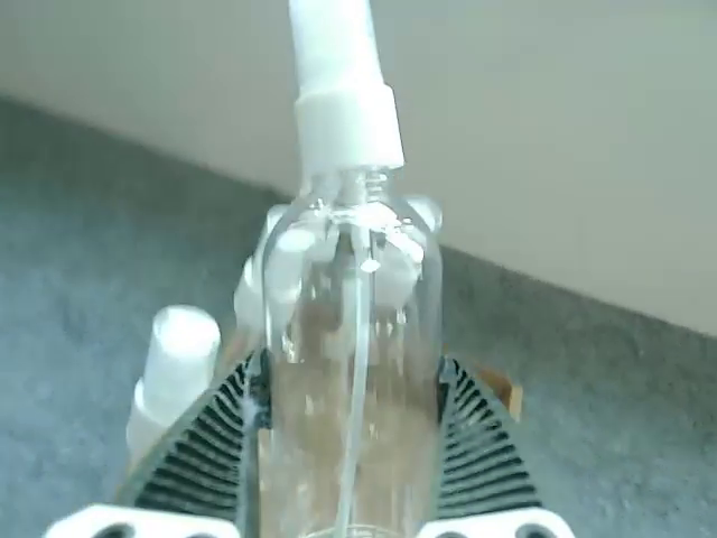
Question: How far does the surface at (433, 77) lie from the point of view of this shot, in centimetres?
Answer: 35.6 cm

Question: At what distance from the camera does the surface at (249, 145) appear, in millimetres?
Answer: 439 mm

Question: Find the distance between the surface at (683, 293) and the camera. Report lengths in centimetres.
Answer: 37.7 cm

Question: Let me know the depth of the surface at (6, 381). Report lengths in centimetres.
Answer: 28.2 cm

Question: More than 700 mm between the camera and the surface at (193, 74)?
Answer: no

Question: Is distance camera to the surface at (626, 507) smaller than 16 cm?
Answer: no

